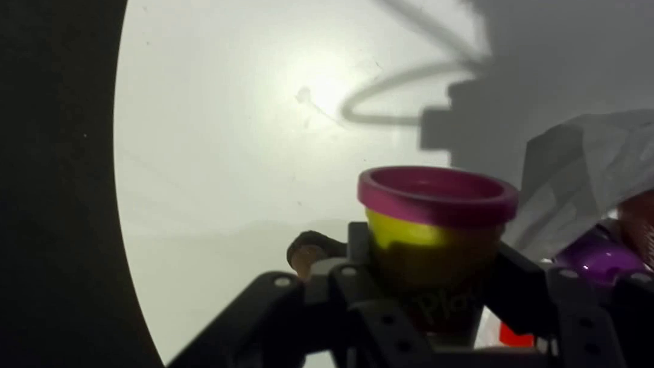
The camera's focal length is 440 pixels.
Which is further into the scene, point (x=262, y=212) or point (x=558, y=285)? Of point (x=262, y=212) and point (x=558, y=285), the one with the larger depth is point (x=262, y=212).
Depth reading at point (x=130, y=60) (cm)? From where the picture was taken, point (x=130, y=60) is about 35.7 cm away.
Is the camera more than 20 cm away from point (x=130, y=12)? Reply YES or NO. YES
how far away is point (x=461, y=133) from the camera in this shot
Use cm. From the viewpoint of this photo, point (x=461, y=133) is 33.1 cm away.
